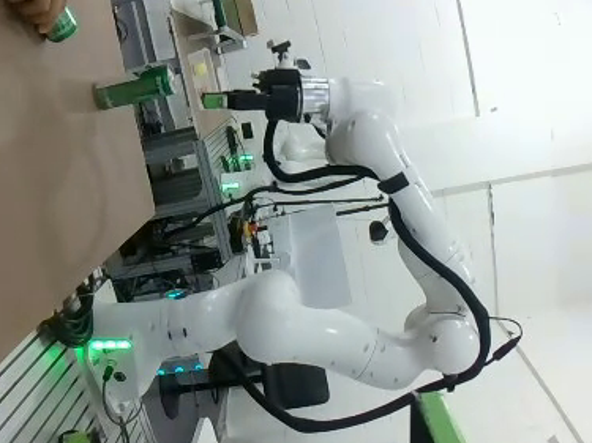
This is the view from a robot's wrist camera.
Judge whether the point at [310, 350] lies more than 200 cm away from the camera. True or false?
false

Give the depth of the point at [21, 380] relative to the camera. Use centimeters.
about 76.4 cm

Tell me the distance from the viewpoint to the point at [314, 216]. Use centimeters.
about 310.2 cm

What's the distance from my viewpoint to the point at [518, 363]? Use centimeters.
about 432.3 cm

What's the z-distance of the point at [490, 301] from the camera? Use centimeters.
about 497.0 cm

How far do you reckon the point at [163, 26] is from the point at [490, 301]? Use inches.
about 144.6 in

